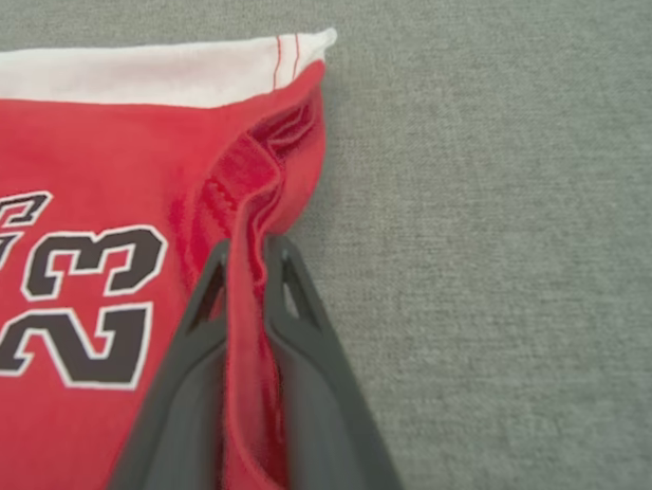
- In terms of distance from the camera, by what margin does the point at (x=643, y=55) exceed the point at (x=562, y=339) (centimetres)? Just the number.
= 5
- In terms of distance from the camera, by what margin does the point at (x=614, y=255) exceed the point at (x=51, y=231) (centimetres)? Just the number.
= 2
- What is the depth value of the point at (x=593, y=470) (centimetres)? Just the number.
= 11
- Report the depth value at the point at (x=502, y=357). Measure in centimetres. Just the number.
= 12
- How far away from the viewer does the point at (x=558, y=314) sit (centimetres)? Just the number.
= 13
- Estimate the distance that separates the point at (x=593, y=470) and the point at (x=51, y=231). Measure in centimetres. Just the number.
= 12
